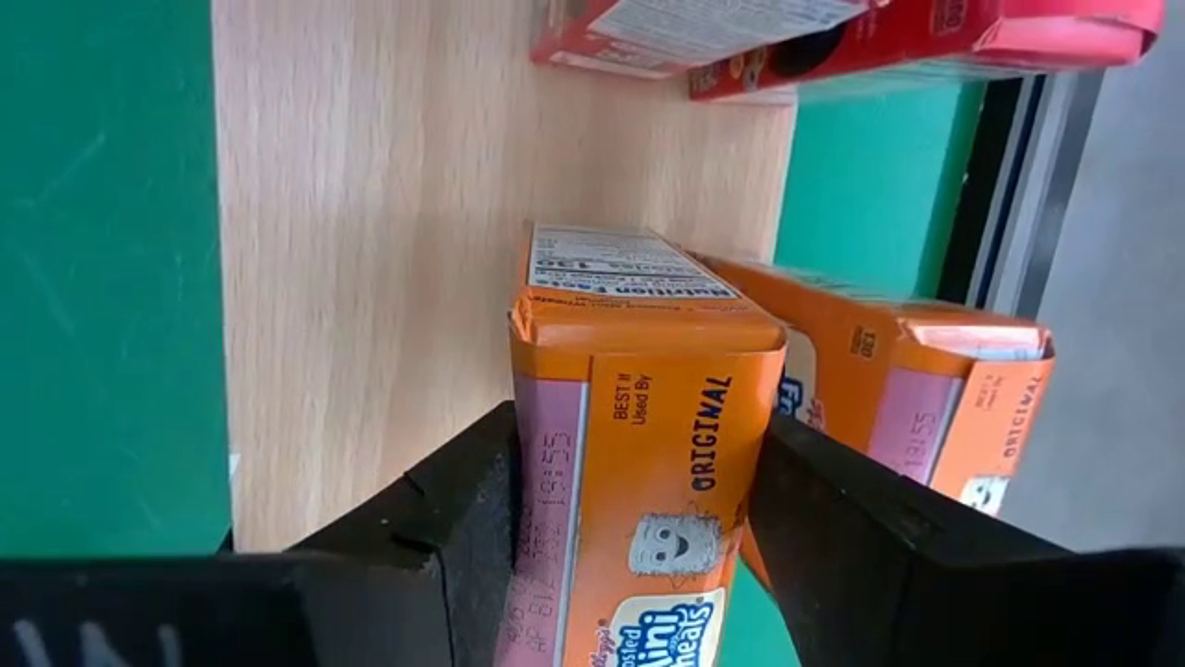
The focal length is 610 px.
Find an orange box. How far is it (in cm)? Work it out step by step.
Location: (648, 351)
Edges: (523, 446), (756, 454)
Apparent span = √((756 − 523)² + (454 − 446)²) = 233 px
True span ≈ 3.5 cm
Depth = focal length × true span / apparent span = 610 × 3.5 / 233 = 9.2 cm
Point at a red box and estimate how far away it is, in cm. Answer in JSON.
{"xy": [915, 43], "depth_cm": 11.7}
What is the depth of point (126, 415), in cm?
23.5
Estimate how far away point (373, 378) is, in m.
0.211
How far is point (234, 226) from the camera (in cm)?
18.8
